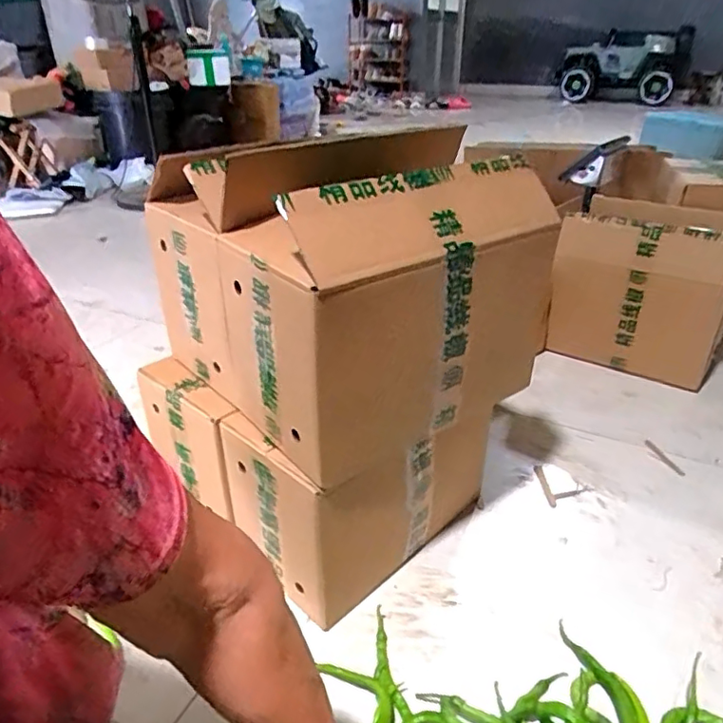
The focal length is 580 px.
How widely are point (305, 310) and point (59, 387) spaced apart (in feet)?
1.013

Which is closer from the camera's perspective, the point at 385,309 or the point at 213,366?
the point at 385,309

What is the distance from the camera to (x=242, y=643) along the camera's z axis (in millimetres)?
353

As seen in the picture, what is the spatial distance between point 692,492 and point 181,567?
3.113 ft

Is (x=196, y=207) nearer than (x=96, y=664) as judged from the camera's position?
No

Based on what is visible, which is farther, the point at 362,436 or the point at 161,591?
the point at 362,436

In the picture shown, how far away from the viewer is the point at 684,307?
1313 mm

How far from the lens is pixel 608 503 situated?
0.955 m

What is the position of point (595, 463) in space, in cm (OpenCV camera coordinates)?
(42.6, 18.5, 104.9)

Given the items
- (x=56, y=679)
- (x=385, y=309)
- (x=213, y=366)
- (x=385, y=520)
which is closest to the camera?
(x=56, y=679)

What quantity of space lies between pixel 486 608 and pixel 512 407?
526 mm

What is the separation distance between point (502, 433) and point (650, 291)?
526 mm

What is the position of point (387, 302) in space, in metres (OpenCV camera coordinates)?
(0.025, -0.057, 0.555)

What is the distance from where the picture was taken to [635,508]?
0.937m

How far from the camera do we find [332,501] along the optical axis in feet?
2.102

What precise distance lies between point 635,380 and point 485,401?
0.629 m

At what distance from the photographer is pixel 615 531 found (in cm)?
90.3

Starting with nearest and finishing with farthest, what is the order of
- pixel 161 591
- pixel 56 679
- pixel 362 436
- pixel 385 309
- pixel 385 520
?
pixel 161 591, pixel 56 679, pixel 385 309, pixel 362 436, pixel 385 520

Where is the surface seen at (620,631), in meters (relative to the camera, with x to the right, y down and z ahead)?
(0.334, 0.348, 0.739)

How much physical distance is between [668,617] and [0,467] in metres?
0.826

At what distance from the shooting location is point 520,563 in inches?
33.19

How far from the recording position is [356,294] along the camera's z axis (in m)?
0.534

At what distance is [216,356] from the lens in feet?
2.462
